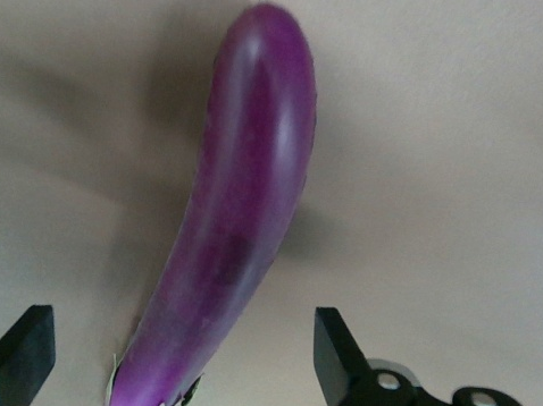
### which way to nudge the arm for the eggplant at (x=239, y=226), left or right
1. left 2. right
2. right

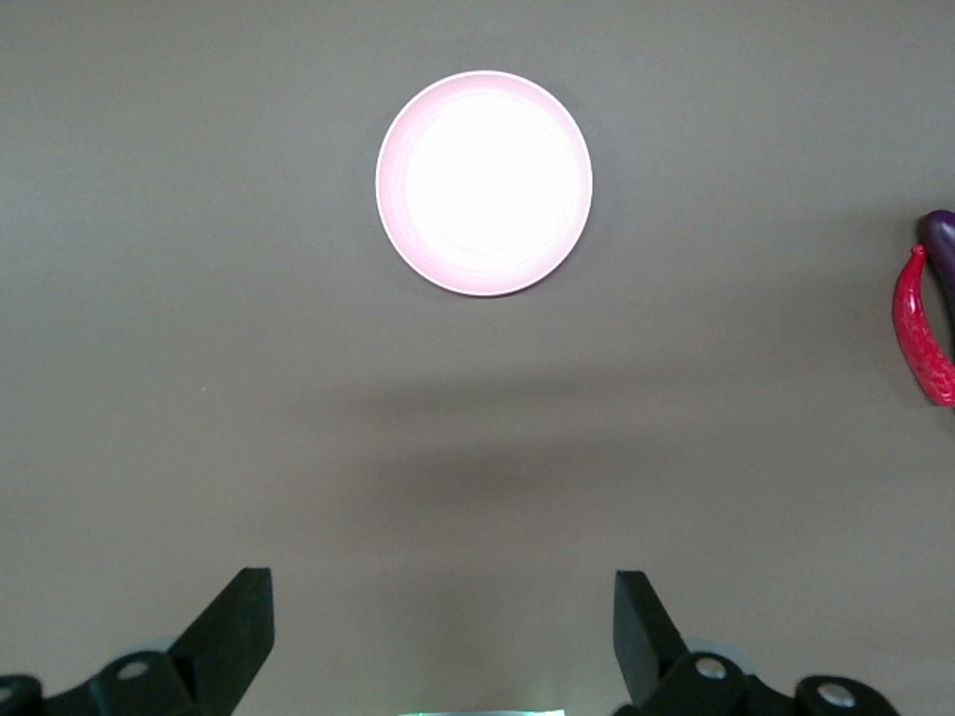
### which way to nudge the arm for the pink plate at (x=484, y=182), left or right
1. right 2. left
1. right

